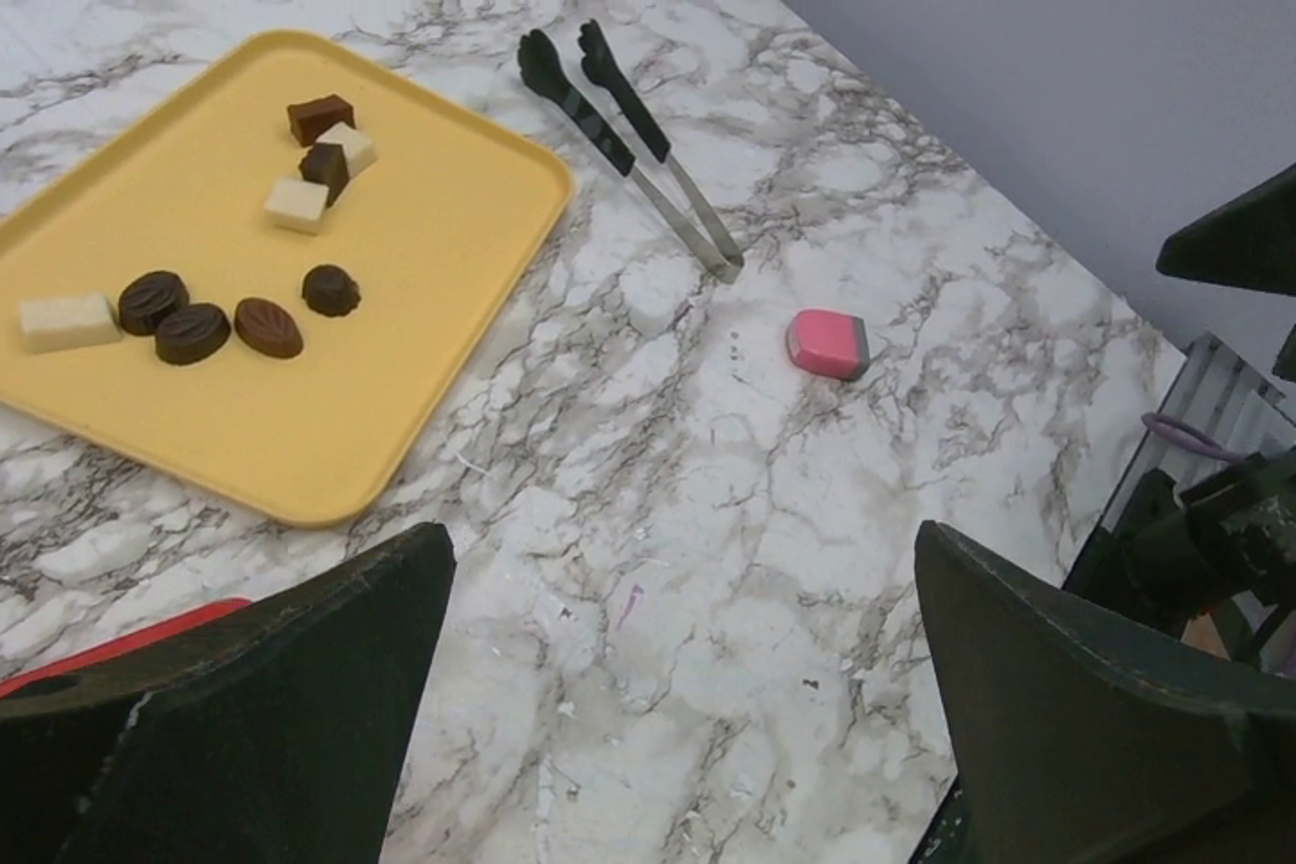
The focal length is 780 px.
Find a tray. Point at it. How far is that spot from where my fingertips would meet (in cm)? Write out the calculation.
Where the fingertips would meet: pixel (679, 540), depth ≈ 14.9 cm
Tray: pixel (288, 432), depth ≈ 38.5 cm
Forward = object depth − fingertip depth = 38.5 − 14.9 = 23.6 cm
Right of the fingertips ≈ -20.6 cm
Down from the fingertips ≈ -2.3 cm
Straight-line distance = √(forward² + right² + down²) = √(23.6² + (-20.6)² + (-2.3)²) = 31.4 cm
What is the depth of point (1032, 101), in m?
0.709
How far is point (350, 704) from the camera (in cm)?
10.6
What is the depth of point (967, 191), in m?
0.719
